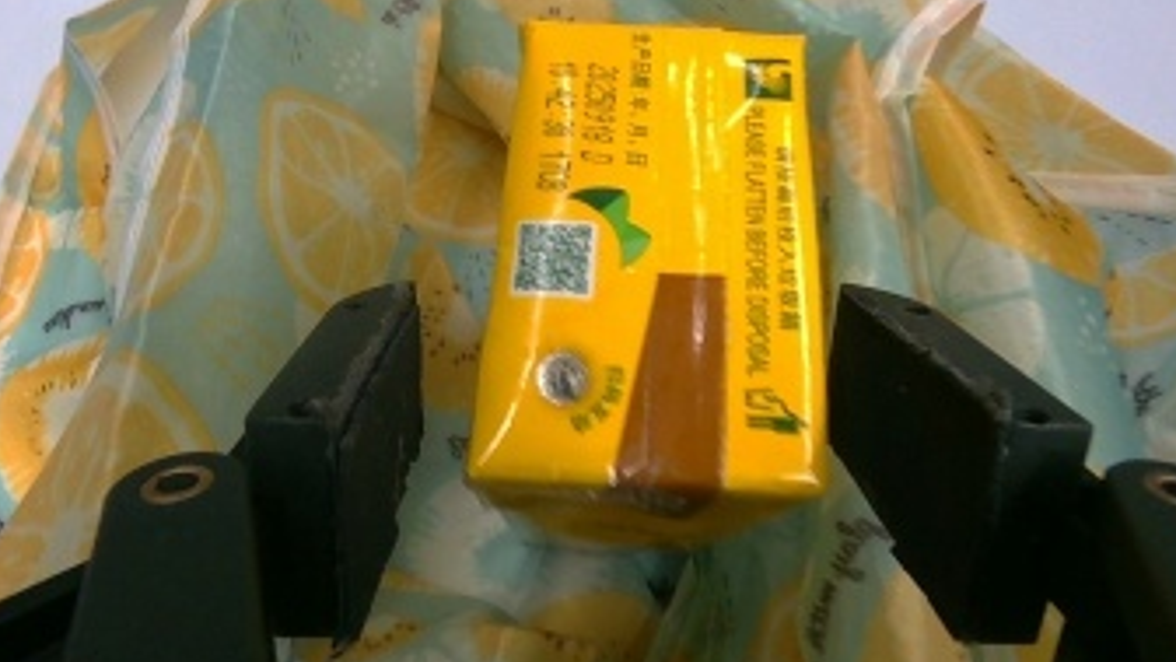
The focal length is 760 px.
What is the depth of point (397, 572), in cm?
17.5
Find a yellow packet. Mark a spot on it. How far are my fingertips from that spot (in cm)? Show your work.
Where the fingertips would meet: pixel (629, 334), depth: about 11.2 cm
Yellow packet: pixel (649, 439), depth: about 8.5 cm
Forward = object depth - fingertip depth = 8.5 - 11.2 = -2.7 cm
Right of the fingertips: about 0.0 cm
Down from the fingertips: about 1.0 cm
Distance = sqrt(forward^2 + right^2 + down^2) = sqrt((-2.7)^2 + 0.0^2 + 1.0^2) = 2.9 cm
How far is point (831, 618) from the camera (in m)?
0.112
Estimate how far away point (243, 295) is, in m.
0.126
